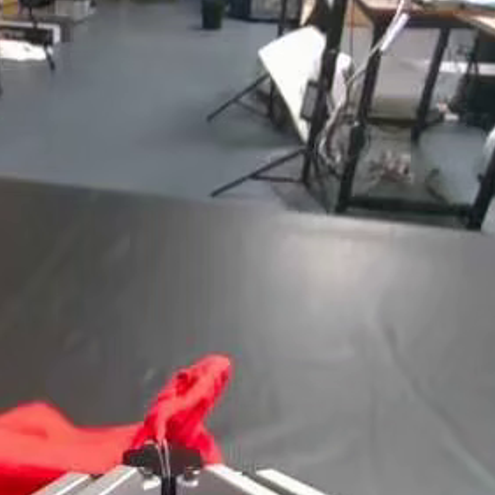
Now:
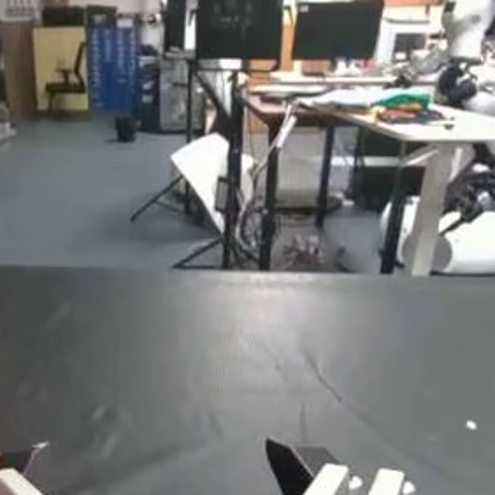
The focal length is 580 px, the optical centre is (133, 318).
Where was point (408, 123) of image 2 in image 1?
out of view
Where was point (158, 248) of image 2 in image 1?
[233, 154]
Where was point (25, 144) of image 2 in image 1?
[104, 26]
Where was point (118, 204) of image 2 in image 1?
[196, 101]
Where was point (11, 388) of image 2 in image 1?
[59, 335]
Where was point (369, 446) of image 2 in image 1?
[443, 452]
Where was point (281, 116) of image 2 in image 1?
[391, 13]
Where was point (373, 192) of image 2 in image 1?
[483, 107]
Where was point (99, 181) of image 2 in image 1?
[178, 73]
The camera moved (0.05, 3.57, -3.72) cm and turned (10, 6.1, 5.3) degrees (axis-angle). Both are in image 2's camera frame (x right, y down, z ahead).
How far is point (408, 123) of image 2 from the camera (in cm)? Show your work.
In image 1: out of view, so can't triangulate
Estimated depth ≈ 141.6 cm
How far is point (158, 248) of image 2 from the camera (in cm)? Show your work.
In image 1: (233, 154)
Lens distortion: small
With the camera's turn undone = (233, 154) rotated by (-10, -6.1, -5.3) degrees = (158, 255)
Shift in y = 255 - 248 = 7 px, too small to triangulate
Estimated depth ≈ 295.1 cm
